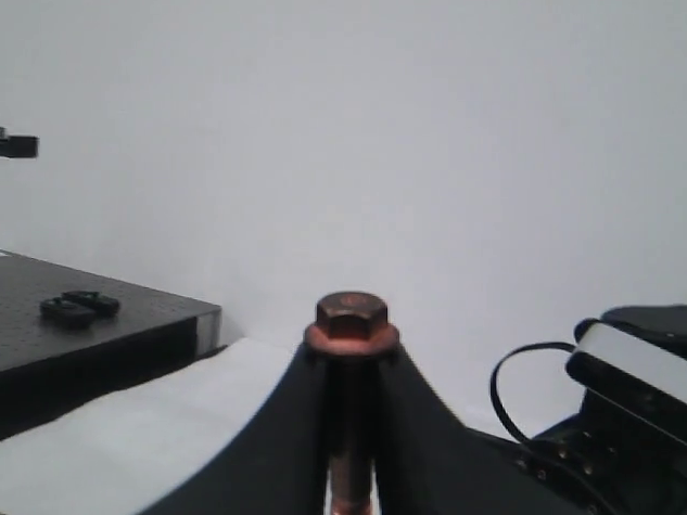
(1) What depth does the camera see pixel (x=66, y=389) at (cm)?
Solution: That's 69.4 centimeters.
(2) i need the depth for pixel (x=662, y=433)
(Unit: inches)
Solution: 9.2 inches from the camera.
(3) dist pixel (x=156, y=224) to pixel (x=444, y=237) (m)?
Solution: roughly 0.548 meters
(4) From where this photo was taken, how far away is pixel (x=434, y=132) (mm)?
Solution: That's 795 millimeters.
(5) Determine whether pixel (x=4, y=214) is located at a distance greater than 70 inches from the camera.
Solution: No.
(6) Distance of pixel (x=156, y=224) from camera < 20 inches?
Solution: No.
